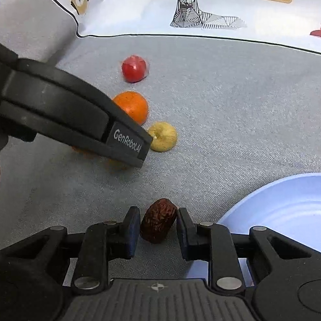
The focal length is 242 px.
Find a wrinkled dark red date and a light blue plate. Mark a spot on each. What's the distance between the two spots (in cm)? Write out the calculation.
Wrinkled dark red date: at (158, 224), depth ~ 14.1 cm
Light blue plate: at (305, 214), depth ~ 15.7 cm
Difference across the image ~ 11.3 cm
Depth difference = 15.7 - 14.1 = 1.6 cm
Distance = sqrt(difference across the image**2 + depth difference**2) = sqrt(11.3**2 + 1.6**2) = 11.4 cm
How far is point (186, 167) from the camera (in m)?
0.207
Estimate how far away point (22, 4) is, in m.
0.256
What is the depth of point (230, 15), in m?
0.353
